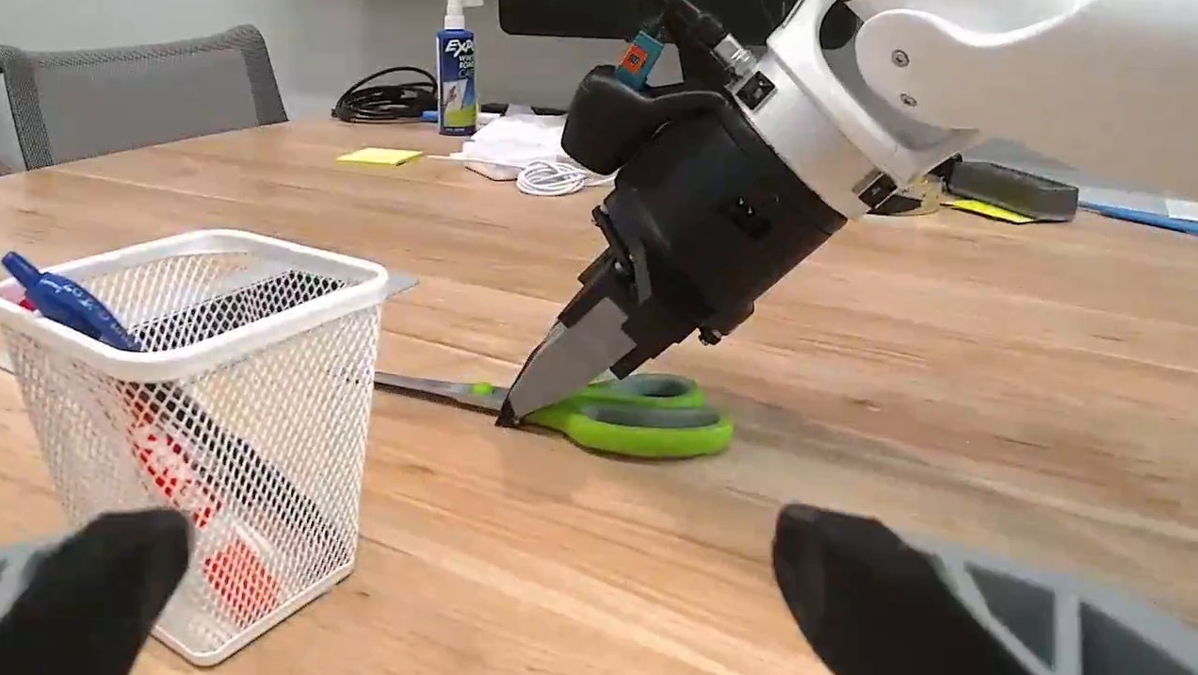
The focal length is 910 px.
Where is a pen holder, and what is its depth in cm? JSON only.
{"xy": [233, 425], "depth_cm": 25.0}
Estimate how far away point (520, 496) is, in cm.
36.8
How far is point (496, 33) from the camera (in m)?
1.421
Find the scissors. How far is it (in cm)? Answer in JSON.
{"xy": [651, 419], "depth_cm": 39.8}
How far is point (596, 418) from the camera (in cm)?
40.3
